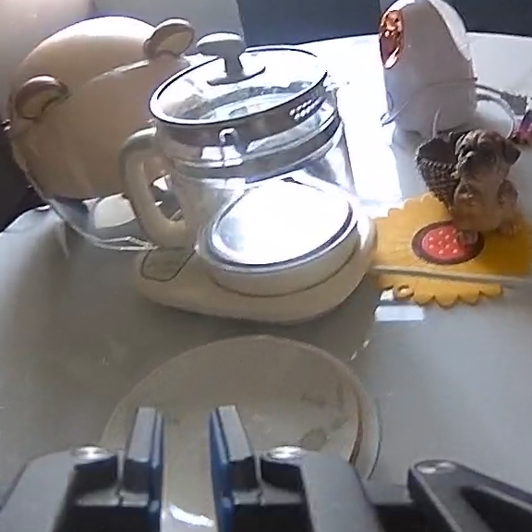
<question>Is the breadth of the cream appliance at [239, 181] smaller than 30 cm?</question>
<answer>Yes.</answer>
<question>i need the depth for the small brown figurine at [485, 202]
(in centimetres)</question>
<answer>About 57.9 cm.</answer>
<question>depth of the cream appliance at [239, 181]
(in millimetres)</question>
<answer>It's about 516 mm away.</answer>
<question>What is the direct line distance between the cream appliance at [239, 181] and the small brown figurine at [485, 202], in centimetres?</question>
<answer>That's roughly 24.0 cm.</answer>
